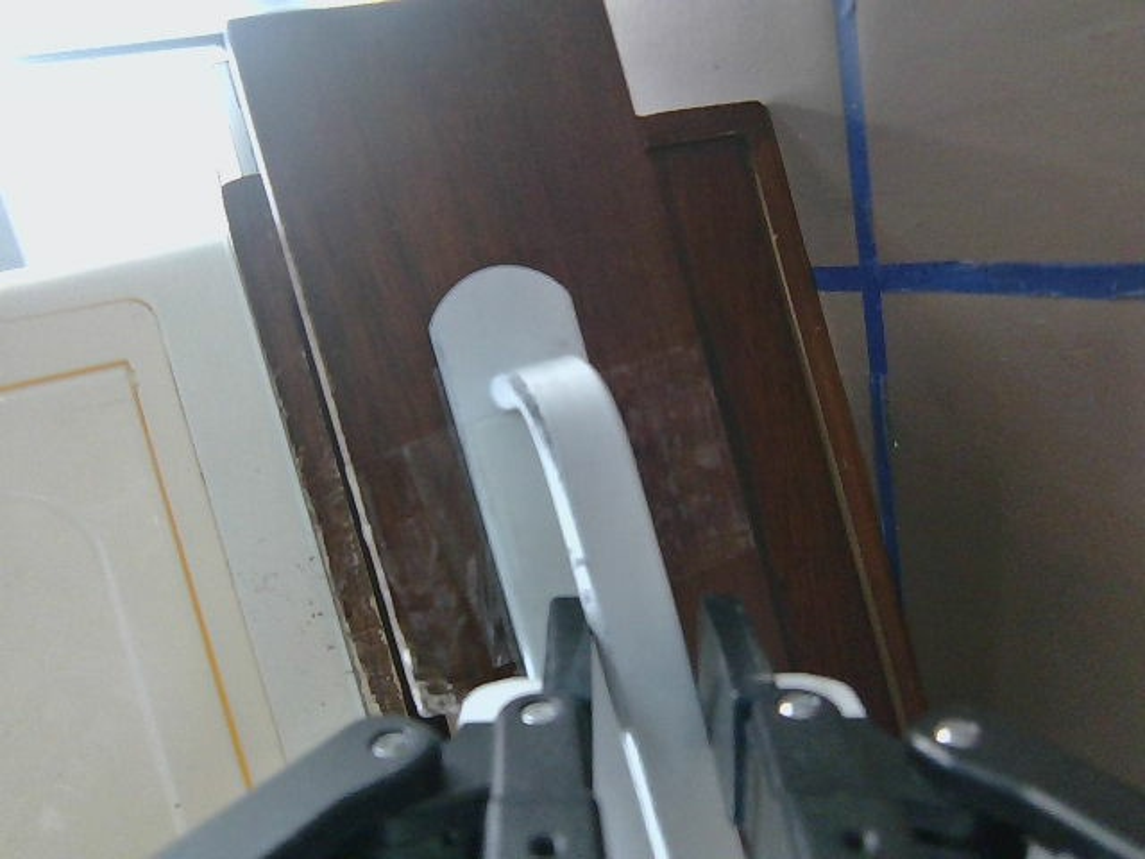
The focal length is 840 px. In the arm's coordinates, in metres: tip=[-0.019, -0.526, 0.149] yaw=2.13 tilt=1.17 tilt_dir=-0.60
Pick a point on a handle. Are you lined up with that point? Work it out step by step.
Handle: pixel (591, 518)
Spot straight below the gripper: right of the image
Error right in the image ~ 0.006 m, ignoring height (the point only appears left of the landing spot because of the viewpoint)
Error up in the image ~ 0.035 m
Image right, in the arm's axes = (cos(yaw), sin(yaw)) = (cos(2.13), sin(2.13)) = (-0.531, 0.848)
Image up, in the arm's axes = (-sin(yaw), cos(yaw)) = (-0.848, -0.531)
Move = error right * image right + error up * image up = 0.006 * (-0.531, 0.848) + 0.035 * (-0.848, -0.531) = (-0.033, -0.013) m
Goal = tip + move = (-0.019, -0.526) + (-0.033, -0.013) = (-0.052, -0.539) m
Length of the move = sqrt((-0.033)**2 + (-0.013)**2) = 0.035 m
Lined up (within 0.02 m)? 0.035 >= 0.02, so no
